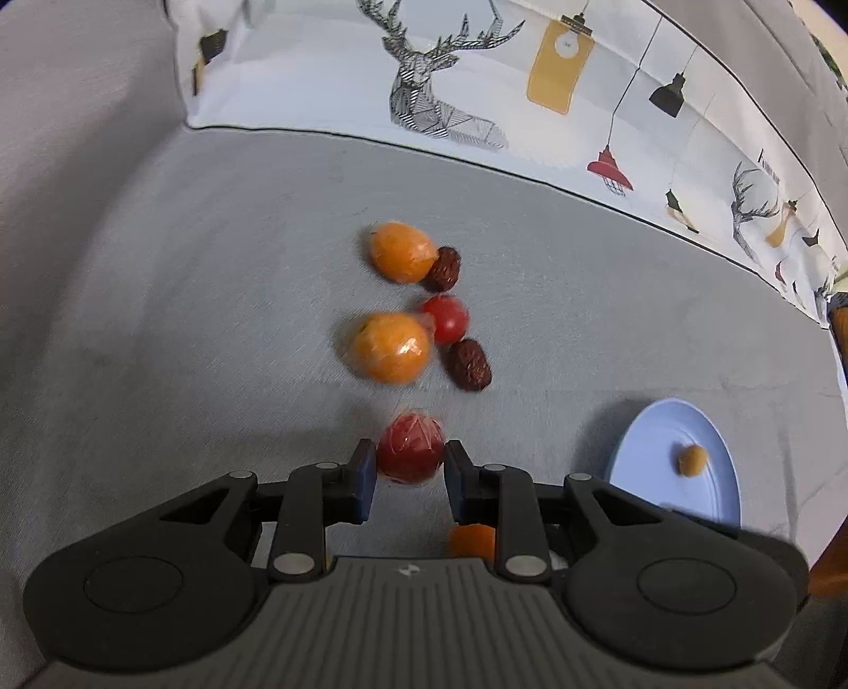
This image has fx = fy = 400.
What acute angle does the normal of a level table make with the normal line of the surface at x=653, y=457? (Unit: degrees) 5°
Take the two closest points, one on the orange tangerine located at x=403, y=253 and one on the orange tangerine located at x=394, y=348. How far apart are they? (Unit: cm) 3.8 centimeters
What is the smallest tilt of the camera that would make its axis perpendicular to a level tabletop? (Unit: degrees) 30°
